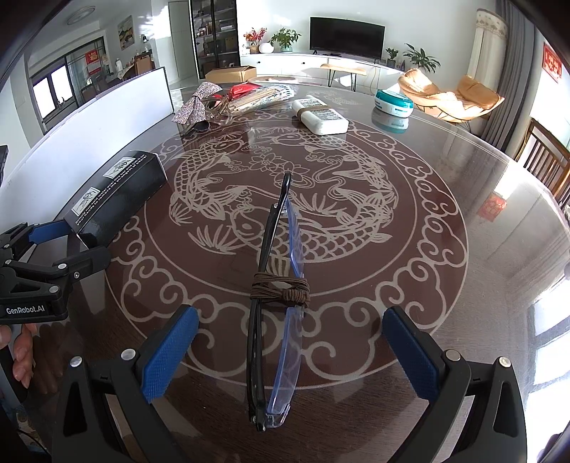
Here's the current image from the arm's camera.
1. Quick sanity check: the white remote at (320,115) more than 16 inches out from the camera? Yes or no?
No
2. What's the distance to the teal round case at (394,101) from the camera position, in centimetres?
Approximately 28.7 centimetres
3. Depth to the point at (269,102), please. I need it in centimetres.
Approximately 30.4 centimetres
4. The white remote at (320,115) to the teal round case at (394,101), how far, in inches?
Approximately 6.7 inches
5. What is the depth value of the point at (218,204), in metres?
Approximately 0.170 metres
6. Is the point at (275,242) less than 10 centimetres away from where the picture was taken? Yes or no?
No
